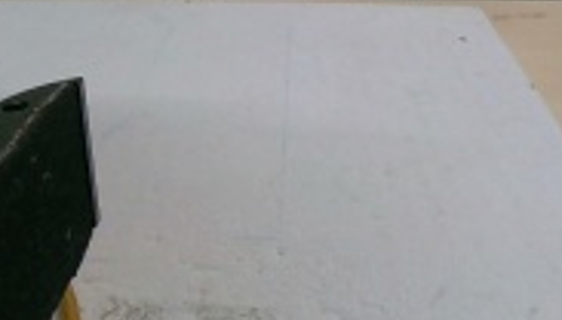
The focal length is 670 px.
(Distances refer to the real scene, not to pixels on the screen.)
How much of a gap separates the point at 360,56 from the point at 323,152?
0.337 ft

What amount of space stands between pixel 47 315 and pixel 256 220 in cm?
14.9

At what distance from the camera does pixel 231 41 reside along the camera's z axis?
0.378 meters

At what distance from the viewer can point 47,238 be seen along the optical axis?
0.089 m

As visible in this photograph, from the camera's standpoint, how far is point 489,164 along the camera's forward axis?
0.267 m

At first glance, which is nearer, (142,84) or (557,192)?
(557,192)

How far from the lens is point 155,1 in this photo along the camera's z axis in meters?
0.439

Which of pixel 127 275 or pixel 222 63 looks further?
pixel 222 63

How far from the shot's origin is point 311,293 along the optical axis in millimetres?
207

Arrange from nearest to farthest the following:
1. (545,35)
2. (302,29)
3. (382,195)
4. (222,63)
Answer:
1. (382,195)
2. (222,63)
3. (302,29)
4. (545,35)

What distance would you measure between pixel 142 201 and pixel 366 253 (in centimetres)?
8.4

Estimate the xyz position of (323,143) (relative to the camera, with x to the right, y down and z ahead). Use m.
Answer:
(0.018, -0.008, 0.282)

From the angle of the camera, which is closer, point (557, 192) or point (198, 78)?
point (557, 192)

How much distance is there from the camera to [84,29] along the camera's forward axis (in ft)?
1.309

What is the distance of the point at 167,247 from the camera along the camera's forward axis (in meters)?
0.225

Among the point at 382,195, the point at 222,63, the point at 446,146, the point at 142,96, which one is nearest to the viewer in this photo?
the point at 382,195

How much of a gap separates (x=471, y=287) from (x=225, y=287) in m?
0.074

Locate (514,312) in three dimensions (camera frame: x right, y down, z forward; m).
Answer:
(0.067, 0.043, 0.199)

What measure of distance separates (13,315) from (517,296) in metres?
0.161

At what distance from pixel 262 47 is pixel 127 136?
0.373ft

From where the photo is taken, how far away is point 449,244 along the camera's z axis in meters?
0.226

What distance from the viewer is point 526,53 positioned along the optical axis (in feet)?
1.370

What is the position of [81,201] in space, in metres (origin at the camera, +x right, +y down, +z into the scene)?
(-0.029, 0.006, 0.100)
